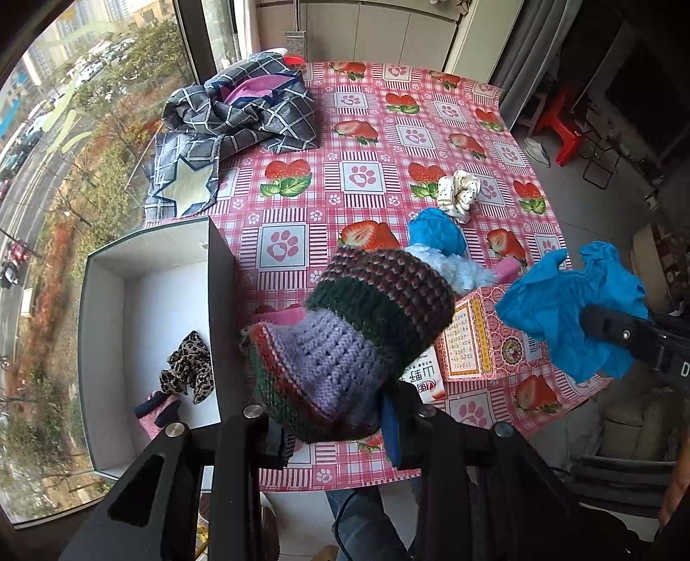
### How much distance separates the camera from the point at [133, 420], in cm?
26.1 cm

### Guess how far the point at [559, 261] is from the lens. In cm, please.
9.8 cm

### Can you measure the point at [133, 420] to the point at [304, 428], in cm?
36.8 cm

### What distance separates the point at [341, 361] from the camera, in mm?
76 mm

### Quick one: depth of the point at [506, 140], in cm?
47.2 cm

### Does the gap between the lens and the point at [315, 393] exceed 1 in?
yes

